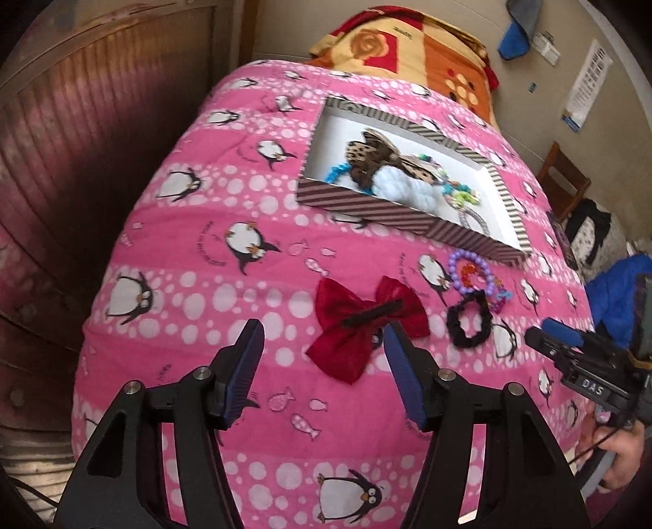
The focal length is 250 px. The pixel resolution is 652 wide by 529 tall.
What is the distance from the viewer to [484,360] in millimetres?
207

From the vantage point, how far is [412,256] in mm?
250

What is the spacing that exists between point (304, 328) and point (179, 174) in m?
0.213

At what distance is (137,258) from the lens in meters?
0.183

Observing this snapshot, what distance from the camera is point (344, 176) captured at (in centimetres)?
28.4

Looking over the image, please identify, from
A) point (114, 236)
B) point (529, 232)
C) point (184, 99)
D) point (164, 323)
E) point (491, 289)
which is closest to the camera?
point (164, 323)

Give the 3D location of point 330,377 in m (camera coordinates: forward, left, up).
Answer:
(0.175, -0.006, -0.083)

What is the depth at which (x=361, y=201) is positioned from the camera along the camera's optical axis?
23.5cm

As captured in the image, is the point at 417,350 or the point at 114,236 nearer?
the point at 417,350

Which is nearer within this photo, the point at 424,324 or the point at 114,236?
the point at 424,324

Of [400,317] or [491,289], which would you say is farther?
[491,289]

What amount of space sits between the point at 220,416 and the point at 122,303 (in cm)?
16.8

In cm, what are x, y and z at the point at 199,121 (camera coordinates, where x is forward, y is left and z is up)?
(28.9, 17.9, 21.2)

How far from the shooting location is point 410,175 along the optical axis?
0.945 ft

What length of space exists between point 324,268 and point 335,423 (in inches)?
5.10

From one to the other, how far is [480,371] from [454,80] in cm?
71.3

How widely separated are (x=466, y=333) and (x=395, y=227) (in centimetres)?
13.6

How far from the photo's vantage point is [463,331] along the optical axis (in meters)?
0.205

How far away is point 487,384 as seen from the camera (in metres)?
0.194

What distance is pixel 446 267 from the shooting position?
25.5 cm

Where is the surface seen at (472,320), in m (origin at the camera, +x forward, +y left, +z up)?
(0.228, -0.159, -0.057)

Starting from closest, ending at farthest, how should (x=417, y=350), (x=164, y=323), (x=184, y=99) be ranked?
(x=417, y=350) < (x=164, y=323) < (x=184, y=99)

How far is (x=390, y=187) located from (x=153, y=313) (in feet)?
0.788
